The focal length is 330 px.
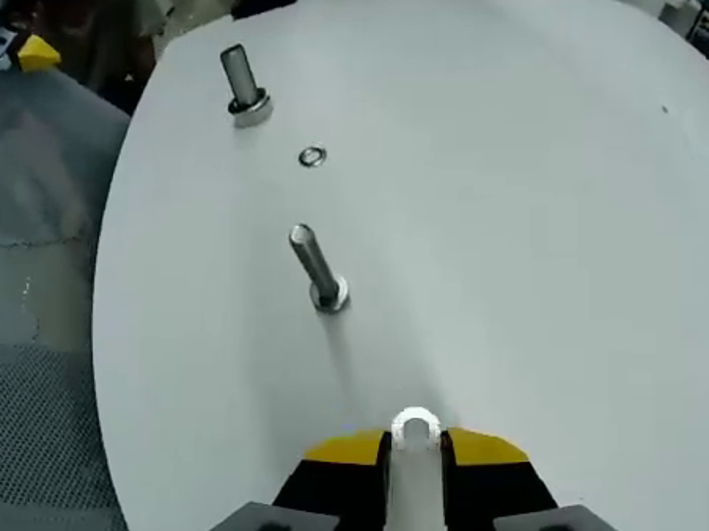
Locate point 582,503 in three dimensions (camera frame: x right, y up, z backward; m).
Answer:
(0.117, -0.128, -0.111)

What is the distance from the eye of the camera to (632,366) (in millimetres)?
140

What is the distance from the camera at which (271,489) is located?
13.8 cm

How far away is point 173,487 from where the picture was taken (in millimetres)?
139

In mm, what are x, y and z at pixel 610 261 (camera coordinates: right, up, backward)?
(167, 5, -171)

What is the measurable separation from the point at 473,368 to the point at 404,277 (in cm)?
6.2

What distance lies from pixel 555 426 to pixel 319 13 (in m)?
0.543

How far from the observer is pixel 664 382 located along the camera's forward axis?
0.427 ft

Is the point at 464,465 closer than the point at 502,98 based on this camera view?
Yes

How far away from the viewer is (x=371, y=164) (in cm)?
22.2

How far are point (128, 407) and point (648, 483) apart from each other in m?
0.328

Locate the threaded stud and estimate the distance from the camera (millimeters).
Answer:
[318, 266], 138 millimeters

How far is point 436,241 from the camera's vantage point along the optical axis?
19.0 centimetres

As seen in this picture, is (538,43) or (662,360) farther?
(538,43)

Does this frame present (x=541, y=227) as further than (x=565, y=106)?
No

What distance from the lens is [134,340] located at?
0.600 feet

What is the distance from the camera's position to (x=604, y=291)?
0.163m

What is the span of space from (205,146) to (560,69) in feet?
1.250

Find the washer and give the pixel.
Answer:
[417, 426]
